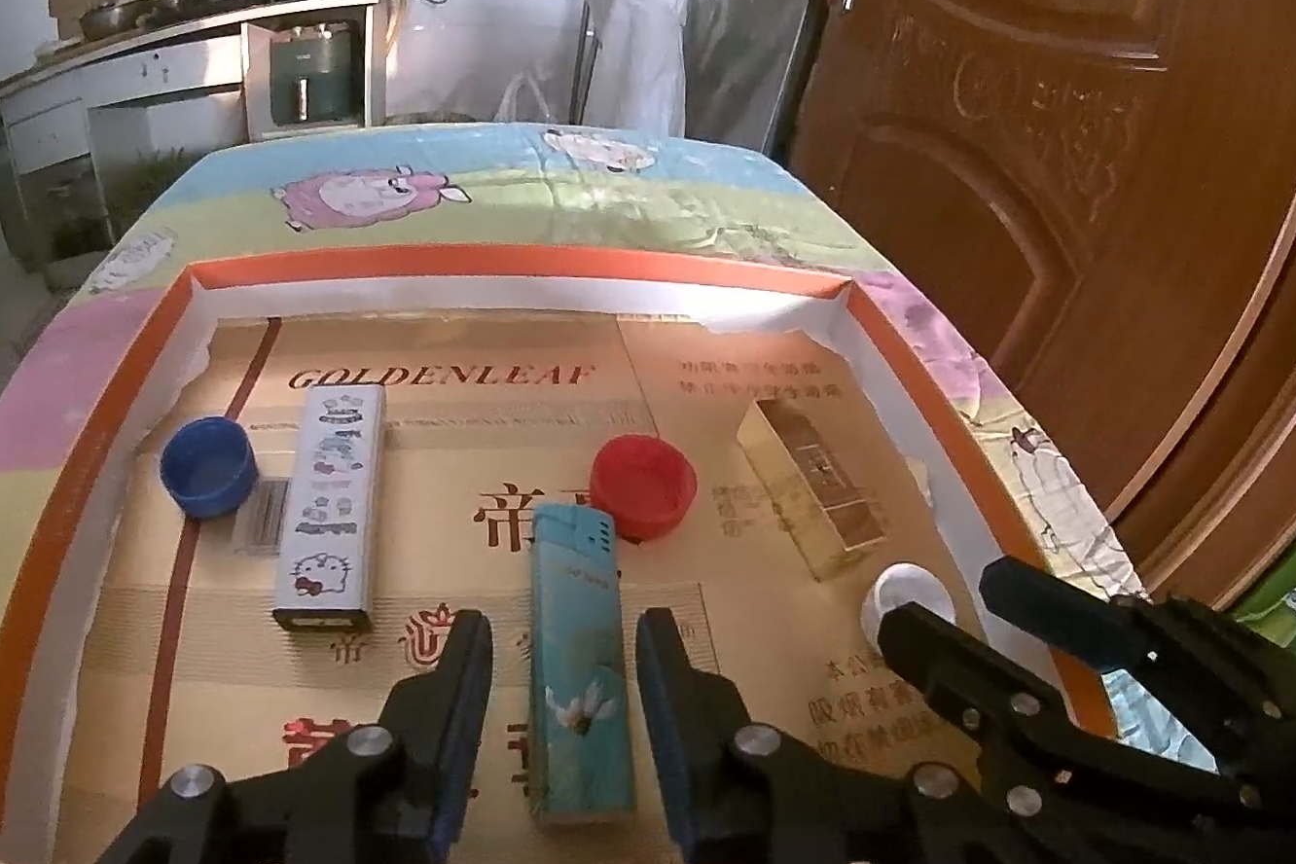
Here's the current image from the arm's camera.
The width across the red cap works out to 3.1 centimetres.
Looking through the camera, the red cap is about 17.0 centimetres away.
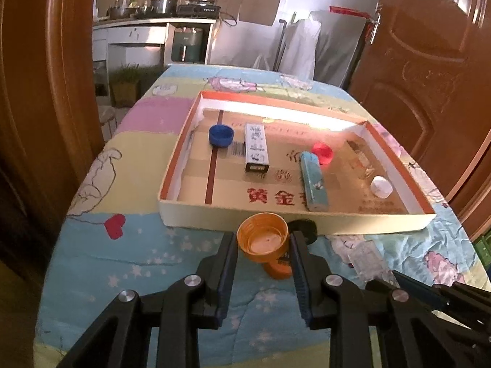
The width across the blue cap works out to 3.0 centimetres.
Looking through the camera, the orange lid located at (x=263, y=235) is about 12.8 centimetres away.
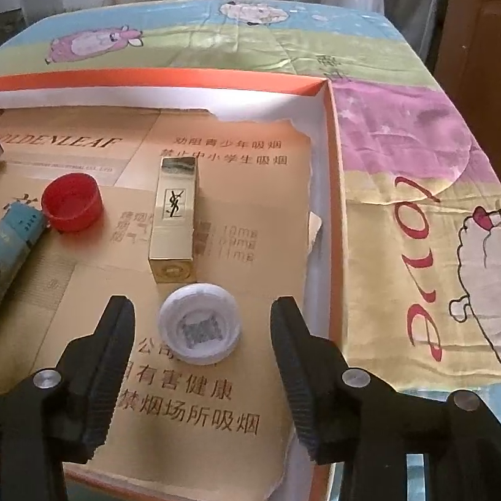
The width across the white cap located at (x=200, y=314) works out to 3.0 centimetres.
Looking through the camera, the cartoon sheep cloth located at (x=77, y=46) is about 38.7 centimetres away.
